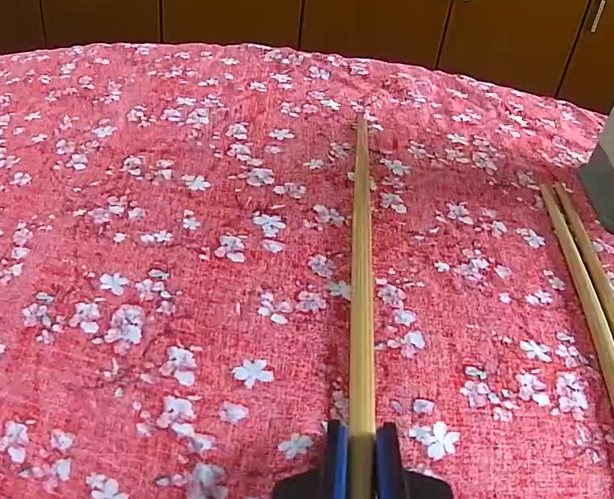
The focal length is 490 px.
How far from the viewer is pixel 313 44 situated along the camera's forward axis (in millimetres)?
1254

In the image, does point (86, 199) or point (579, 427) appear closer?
point (579, 427)

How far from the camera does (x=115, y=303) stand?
0.153 m

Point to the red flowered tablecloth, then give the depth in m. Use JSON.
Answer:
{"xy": [81, 319], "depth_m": 0.147}

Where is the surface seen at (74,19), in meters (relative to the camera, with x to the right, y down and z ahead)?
(-0.667, -0.668, 1.179)

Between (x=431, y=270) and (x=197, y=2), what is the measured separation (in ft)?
4.086

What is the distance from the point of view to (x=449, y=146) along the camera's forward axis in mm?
240

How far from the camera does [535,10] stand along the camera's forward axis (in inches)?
43.83

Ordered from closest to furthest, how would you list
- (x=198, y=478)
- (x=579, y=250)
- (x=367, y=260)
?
(x=198, y=478) < (x=367, y=260) < (x=579, y=250)

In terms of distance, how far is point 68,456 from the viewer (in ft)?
0.374

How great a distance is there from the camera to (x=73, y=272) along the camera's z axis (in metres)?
0.161

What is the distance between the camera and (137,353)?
0.140m

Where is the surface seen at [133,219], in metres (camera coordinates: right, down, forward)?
(-0.067, -0.013, 0.183)

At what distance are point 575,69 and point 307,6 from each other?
2.534ft

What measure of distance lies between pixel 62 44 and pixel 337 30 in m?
0.790

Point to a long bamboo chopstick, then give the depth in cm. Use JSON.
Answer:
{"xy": [361, 277], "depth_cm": 16.5}

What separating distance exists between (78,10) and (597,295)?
1.433 metres

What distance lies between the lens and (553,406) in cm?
13.5

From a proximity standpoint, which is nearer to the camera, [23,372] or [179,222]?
[23,372]
